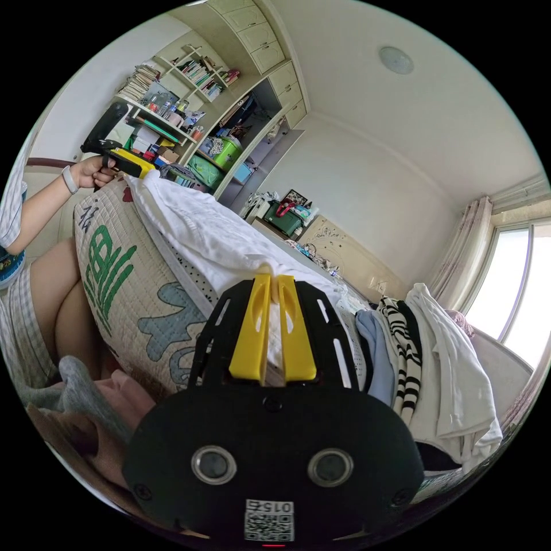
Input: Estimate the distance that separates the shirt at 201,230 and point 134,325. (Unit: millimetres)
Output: 159 mm
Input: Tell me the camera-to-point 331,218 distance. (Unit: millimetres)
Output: 2511 mm
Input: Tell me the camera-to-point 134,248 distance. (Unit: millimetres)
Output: 187 mm
